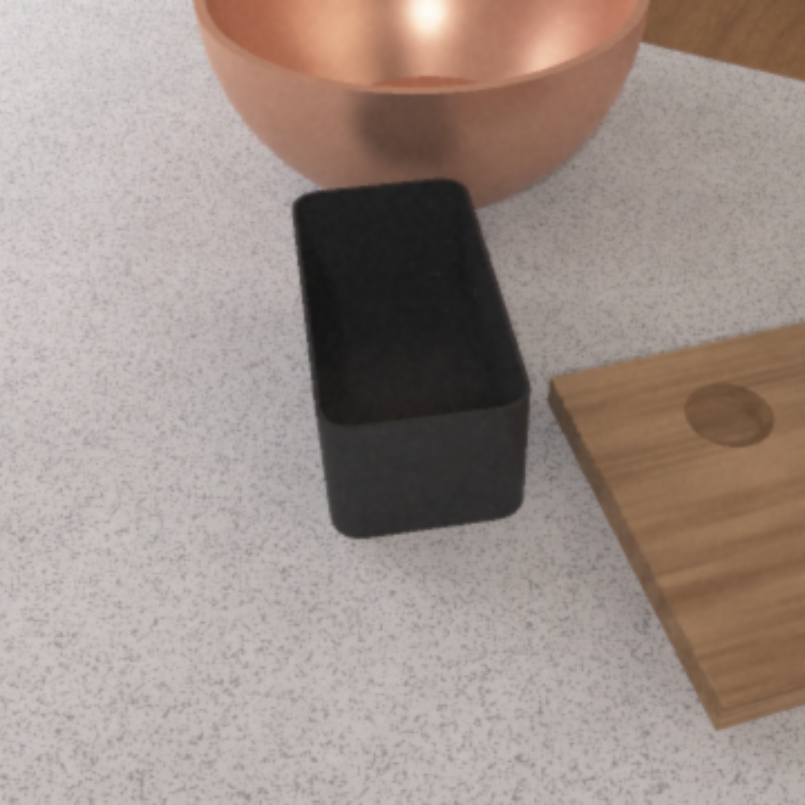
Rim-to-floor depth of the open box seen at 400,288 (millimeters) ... 46
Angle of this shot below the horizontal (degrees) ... 45
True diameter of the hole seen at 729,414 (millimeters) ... 28
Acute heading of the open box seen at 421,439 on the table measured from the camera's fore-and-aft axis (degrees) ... 6
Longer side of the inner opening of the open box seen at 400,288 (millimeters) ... 112
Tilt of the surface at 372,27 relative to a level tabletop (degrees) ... 55
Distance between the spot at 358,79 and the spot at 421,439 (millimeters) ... 260
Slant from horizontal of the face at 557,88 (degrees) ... 87
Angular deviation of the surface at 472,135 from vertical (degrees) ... 10
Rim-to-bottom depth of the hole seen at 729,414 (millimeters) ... 11
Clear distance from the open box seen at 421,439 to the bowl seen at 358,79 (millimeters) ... 10
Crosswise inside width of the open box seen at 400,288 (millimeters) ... 57
